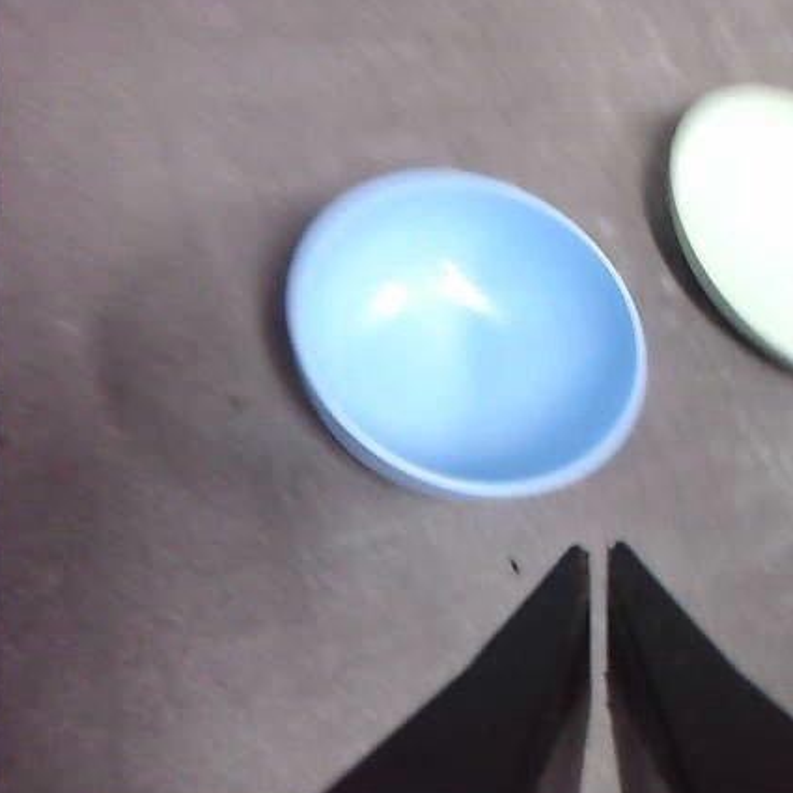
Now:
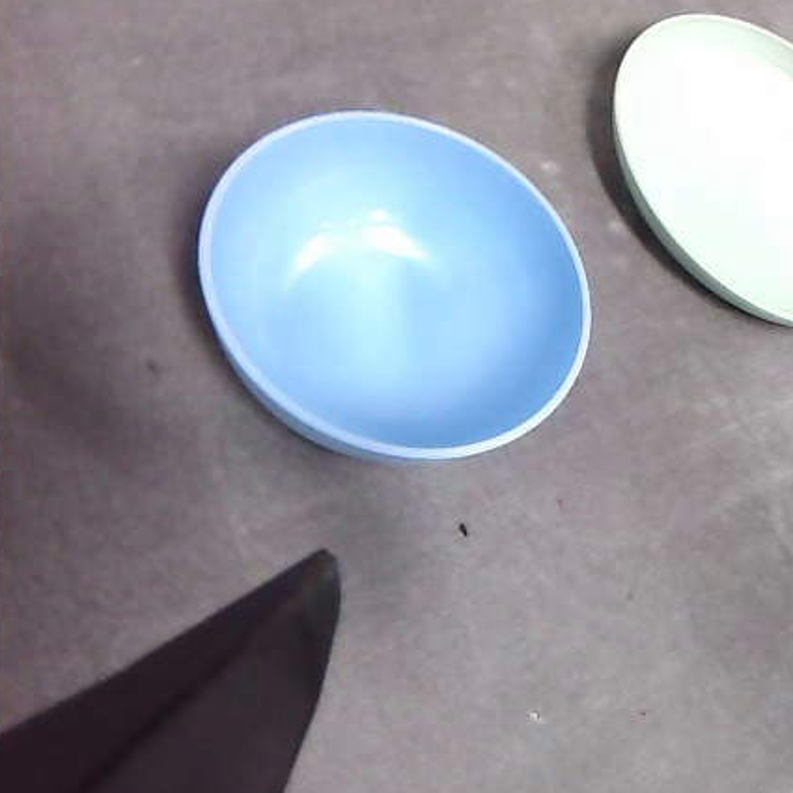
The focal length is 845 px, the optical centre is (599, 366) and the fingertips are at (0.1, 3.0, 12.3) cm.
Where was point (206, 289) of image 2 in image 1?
[295, 330]
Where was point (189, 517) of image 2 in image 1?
[260, 544]
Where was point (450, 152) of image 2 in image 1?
[521, 211]
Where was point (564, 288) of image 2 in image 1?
[620, 340]
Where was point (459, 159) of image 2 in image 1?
[529, 218]
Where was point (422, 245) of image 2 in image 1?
[491, 298]
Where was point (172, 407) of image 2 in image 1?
[250, 440]
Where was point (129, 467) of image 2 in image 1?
[207, 495]
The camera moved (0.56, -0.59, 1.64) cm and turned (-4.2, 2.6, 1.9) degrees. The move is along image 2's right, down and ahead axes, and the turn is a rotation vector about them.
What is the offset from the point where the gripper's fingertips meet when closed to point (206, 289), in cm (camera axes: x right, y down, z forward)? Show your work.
Same point in image 1: (295, 330)
Lens distortion: small
Without the rotation = (295, 330) rotated by (4.2, -2.6, -1.9) degrees = (247, 277)
Shift in x = 247 - 206 = 41 px
Pixels from centre = 247 - 599 = -352 px
Depth = (focal length * move right - pixels from centre * move ahead) / shift = (845 * 0.56 - (-352) * 1.64) / 41 = (473.2 - (-577.28)) / 41 = 1050.48 / 41 = 25.6 cm
Right of the camera = (x - centre x) * depth / focal length = (206 - 599) * 25.6 / 845 = -11.9 cm
Down from the camera = (y - centre y) * depth / focal length = (289 - 366) * 25.6 / 845 = -2.3 cm
Offset = (right, down, depth) - fingertips = (-11.9, -2.3, 25.6) - (0.1, 3.0, 12.3) = (-12.0, -5.3, 13.3) cm
If I closed now, would that point be between the fingertips? no
